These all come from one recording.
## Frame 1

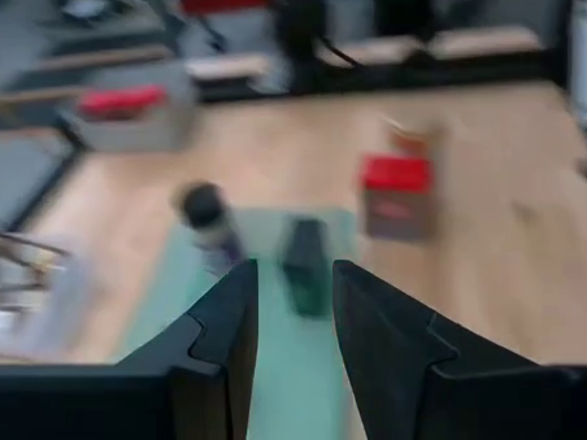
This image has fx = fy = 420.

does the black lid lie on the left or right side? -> left
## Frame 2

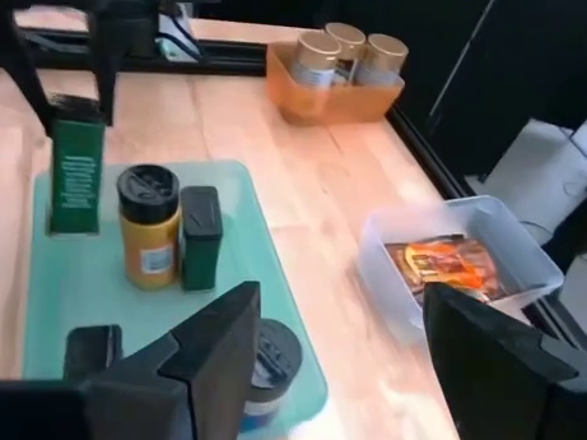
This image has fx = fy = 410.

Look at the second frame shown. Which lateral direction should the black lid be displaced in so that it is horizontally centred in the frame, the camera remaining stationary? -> right
